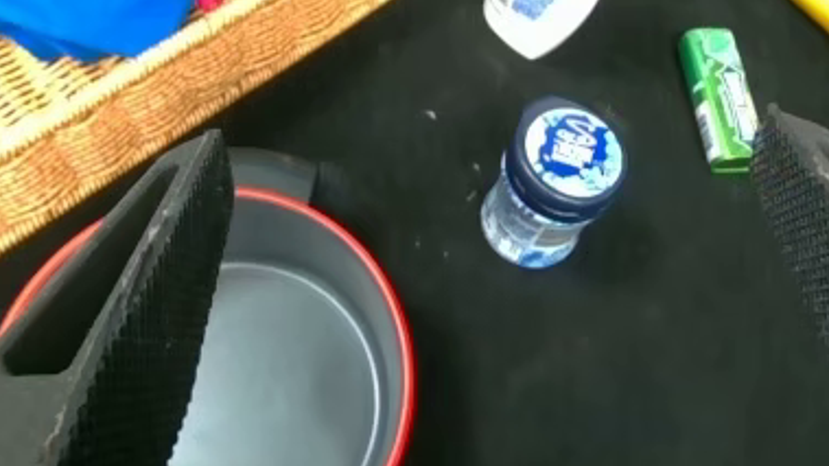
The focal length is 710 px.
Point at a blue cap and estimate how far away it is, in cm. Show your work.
Location: (567, 149)
Edges: (514, 136), (618, 188)
Size in pixels = √((618 − 514)² + (188 − 136)²) = 116 px
Physical size ≈ 4.6 cm
Depth = focal length × physical size ÷ size in pixels = 710 × 4.6 ÷ 116 = 28.2 cm
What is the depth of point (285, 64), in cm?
37.2
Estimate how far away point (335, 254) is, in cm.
29.6
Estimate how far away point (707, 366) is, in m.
0.331
